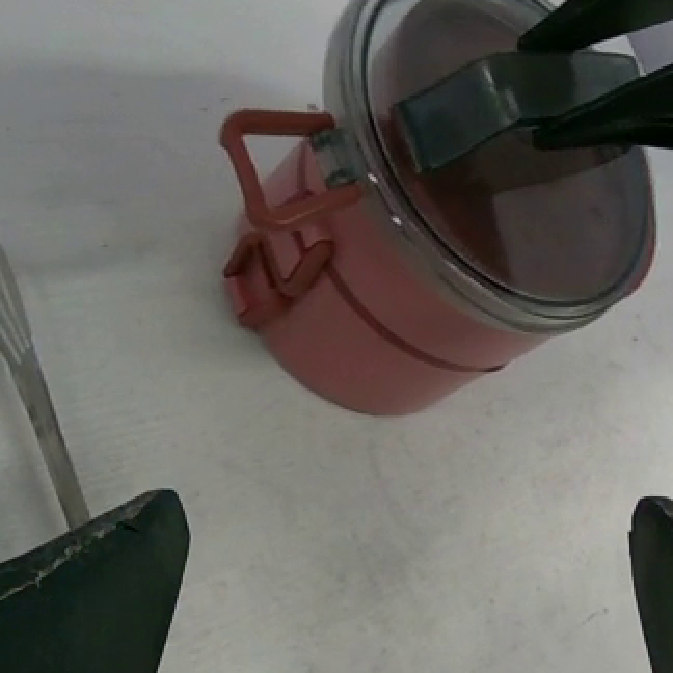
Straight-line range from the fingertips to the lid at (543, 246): 163 mm.
